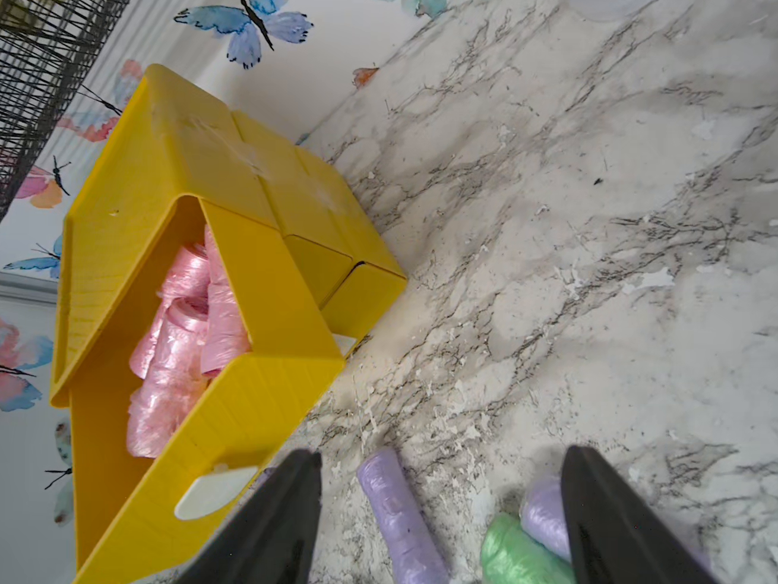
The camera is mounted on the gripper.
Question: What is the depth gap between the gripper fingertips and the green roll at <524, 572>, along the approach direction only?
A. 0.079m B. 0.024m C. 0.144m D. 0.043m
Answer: A

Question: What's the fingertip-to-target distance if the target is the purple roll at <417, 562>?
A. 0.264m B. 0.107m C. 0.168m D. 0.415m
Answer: A

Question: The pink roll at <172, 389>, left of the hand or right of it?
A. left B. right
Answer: A

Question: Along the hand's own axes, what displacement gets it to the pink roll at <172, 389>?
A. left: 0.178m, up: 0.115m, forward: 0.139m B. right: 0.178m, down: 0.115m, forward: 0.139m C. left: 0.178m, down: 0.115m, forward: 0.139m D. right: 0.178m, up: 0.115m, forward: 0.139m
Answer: C

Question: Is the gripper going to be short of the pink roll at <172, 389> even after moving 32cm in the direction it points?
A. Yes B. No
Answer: B

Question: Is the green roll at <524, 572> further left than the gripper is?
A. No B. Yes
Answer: A

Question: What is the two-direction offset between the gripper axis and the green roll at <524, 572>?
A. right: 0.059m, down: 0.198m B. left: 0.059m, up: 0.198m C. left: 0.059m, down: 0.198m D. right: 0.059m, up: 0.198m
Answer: A

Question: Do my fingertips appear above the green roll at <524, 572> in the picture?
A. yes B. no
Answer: A

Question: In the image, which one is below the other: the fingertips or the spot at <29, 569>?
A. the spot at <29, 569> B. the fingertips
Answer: A

